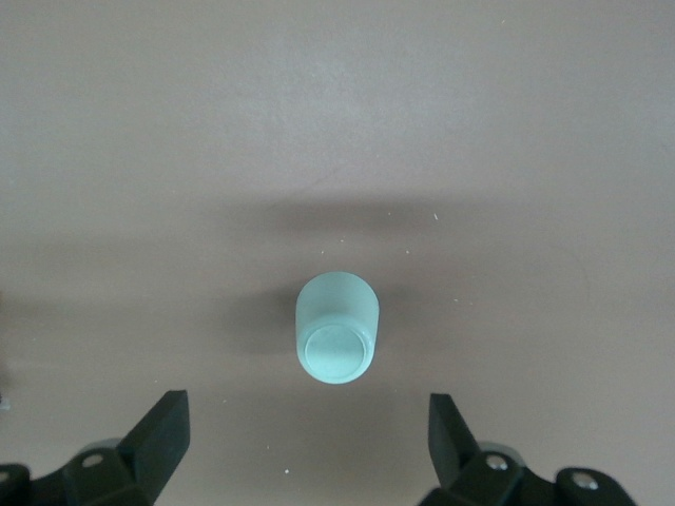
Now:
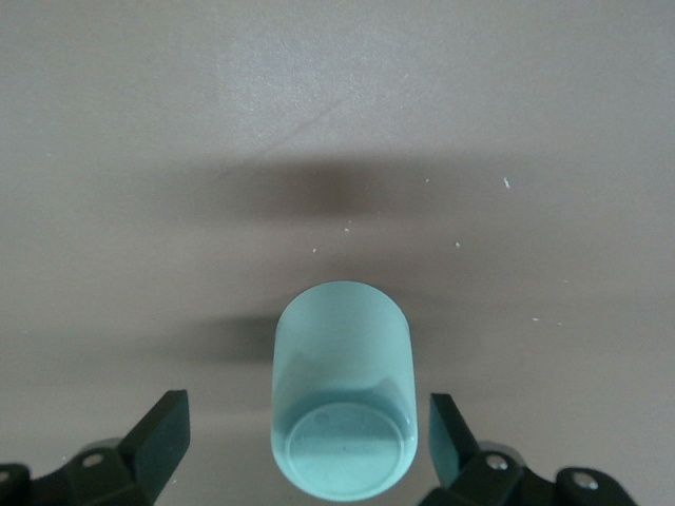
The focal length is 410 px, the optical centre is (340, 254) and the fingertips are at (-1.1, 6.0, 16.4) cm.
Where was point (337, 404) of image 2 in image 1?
[333, 326]
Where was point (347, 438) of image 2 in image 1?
[337, 346]
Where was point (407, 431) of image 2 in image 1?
[369, 346]
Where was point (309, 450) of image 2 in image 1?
[317, 351]
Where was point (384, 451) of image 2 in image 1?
[355, 355]
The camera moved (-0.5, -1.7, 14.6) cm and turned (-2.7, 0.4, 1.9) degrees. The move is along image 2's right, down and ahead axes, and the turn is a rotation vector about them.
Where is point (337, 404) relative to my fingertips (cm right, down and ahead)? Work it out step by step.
In image 1: (333, 326)
Lens distortion: small
Corrected for the turn = (333, 326) rotated by (2.7, -0.4, -1.9) degrees = (332, 306)
Disparity in y = 306 - 404 = -98 px
Pixels from centre = 306 - 254 = 52 px
Depth = (focal length * move down - pixels from centre * move ahead) / disparity = (410 * (-1.7) - 52 * 14.6) / (-98) = (-697 - 759.2) / (-98) = -1456.2 / (-98) = 14.9 cm
Right of the camera = (x - centre x) * depth / focal length = (337 - 340) * 14.9 / 410 = -0.1 cm
Down from the camera = (y - centre y) * depth / focal length = (404 - 254) * 14.9 / 410 = 5.5 cm
From the fingertips = (right, down, depth) - fingertips = (-0.1, 5.5, 14.9) - (-1.1, 6.0, 16.4) = (1.0, -0.5, -1.5) cm
Between the fingers? yes
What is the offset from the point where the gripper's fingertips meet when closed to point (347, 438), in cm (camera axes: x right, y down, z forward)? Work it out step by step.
In image 1: (337, 346)
Lens distortion: small
Corrected for the turn = (337, 346) rotated by (2.7, -0.4, -1.9) degrees = (337, 326)
Disparity in y = 326 - 438 = -112 px
Pixels from centre = 326 - 254 = 72 px
Depth = (focal length * move down - pixels from centre * move ahead) / disparity = (410 * (-1.7) - 72 * 14.6) / (-112) = (-697 - 1051.2) / (-112) = -1748.2 / (-112) = 15.6 cm
Right of the camera = (x - centre x) * depth / focal length = (347 - 340) * 15.6 / 410 = 0.3 cm
Down from the camera = (y - centre y) * depth / focal length = (438 - 254) * 15.6 / 410 = 7.0 cm
From the fingertips = (right, down, depth) - fingertips = (0.3, 7.0, 15.6) - (-1.1, 6.0, 16.4) = (1.4, 1.0, -0.8) cm
Between the fingers? yes
